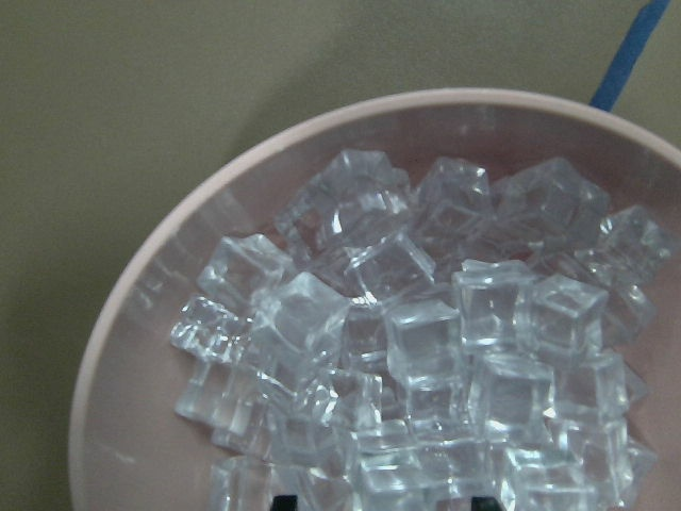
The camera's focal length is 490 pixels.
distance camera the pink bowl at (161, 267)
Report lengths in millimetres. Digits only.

128

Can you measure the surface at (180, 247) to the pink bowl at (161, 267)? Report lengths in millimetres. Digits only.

7

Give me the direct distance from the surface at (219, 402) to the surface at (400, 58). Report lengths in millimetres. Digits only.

154

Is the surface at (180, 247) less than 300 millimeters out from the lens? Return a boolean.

True

